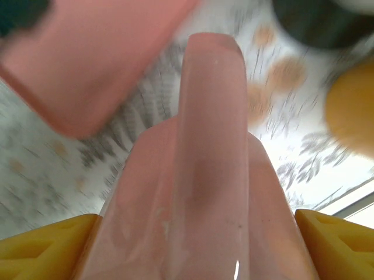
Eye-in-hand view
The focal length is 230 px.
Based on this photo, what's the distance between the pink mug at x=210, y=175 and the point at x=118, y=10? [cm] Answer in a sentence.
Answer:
The actual distance between the pink mug at x=210, y=175 and the point at x=118, y=10 is close to 19.7 cm.
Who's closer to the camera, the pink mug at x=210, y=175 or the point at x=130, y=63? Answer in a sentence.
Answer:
Weighing the pink mug at x=210, y=175 against the point at x=130, y=63 for camera distance, the nearer is the pink mug at x=210, y=175.
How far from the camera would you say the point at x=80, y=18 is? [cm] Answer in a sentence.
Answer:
The distance between the camera and the point at x=80, y=18 comes out to 20.8 cm.
